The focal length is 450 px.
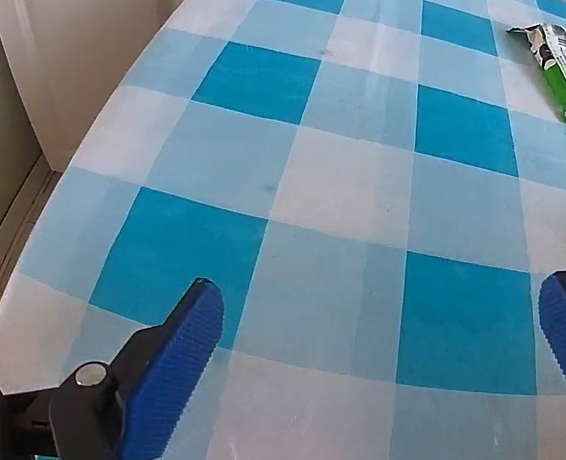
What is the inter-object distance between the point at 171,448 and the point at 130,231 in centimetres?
8.4

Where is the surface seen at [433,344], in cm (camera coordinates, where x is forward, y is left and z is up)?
(15.4, -5.3, -4.3)

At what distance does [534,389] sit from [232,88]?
0.197 meters

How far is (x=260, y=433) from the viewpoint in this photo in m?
0.135

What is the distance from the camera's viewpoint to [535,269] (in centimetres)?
17.1

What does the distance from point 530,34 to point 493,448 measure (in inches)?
10.86

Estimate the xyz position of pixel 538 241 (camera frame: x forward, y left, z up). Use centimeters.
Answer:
(18.0, -11.6, -0.8)

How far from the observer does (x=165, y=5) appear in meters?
0.454

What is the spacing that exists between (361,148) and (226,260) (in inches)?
3.30

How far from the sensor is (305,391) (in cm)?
14.4

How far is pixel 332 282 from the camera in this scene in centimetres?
16.6

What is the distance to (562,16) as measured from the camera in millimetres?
312

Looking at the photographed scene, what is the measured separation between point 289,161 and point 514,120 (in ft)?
0.445

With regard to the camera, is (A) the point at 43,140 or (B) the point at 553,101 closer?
(B) the point at 553,101

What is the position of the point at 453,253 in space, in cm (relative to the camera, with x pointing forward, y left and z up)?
(17.5, -7.0, -1.1)

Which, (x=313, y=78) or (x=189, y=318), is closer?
(x=189, y=318)

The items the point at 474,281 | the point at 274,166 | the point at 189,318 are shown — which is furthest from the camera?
the point at 274,166

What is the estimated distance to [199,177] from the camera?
0.617 ft

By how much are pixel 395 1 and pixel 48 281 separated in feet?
0.935

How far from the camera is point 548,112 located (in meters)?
0.231

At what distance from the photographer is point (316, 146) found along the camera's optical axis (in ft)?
0.662

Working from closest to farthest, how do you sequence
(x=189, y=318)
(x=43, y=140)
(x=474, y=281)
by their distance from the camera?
(x=189, y=318) → (x=474, y=281) → (x=43, y=140)

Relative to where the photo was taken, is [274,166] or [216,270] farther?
[274,166]
